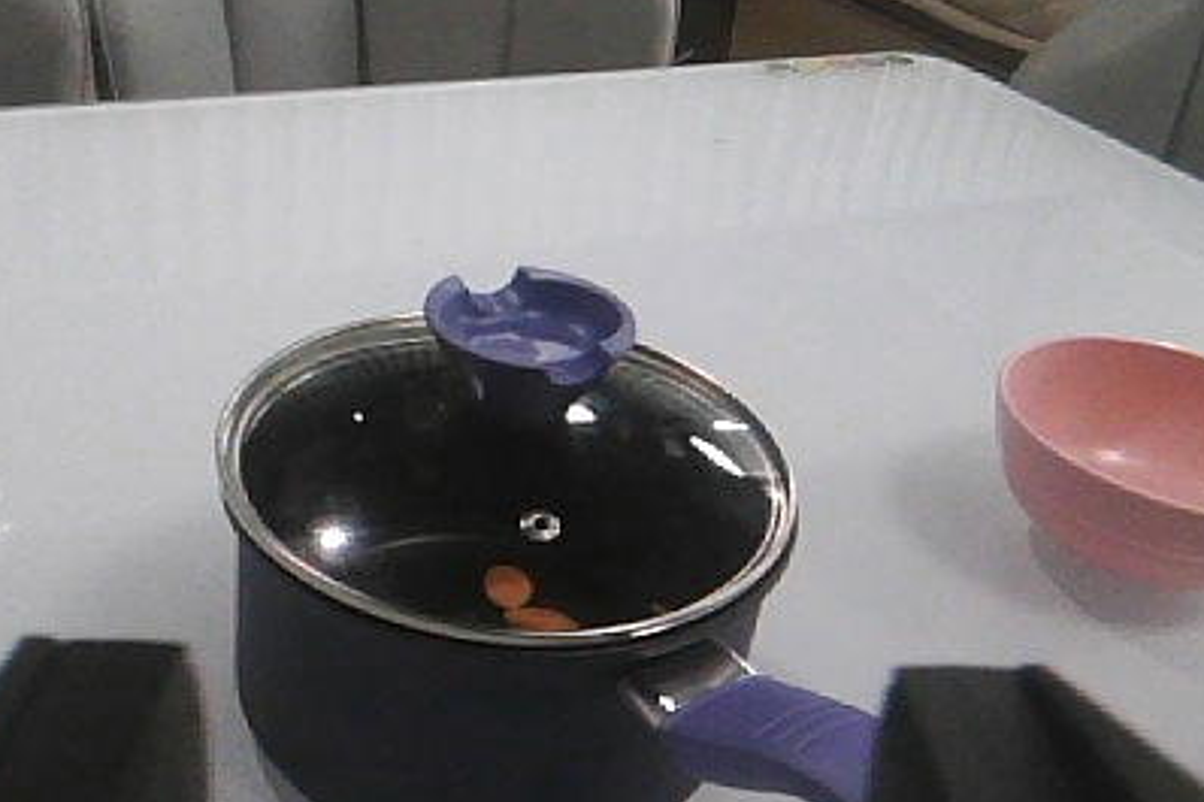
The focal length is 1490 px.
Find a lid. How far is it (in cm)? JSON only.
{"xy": [488, 470], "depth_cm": 53.7}
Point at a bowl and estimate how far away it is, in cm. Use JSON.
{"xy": [1160, 458], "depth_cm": 63.9}
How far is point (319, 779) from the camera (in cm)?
42.7
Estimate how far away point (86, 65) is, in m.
1.044
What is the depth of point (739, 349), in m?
0.726
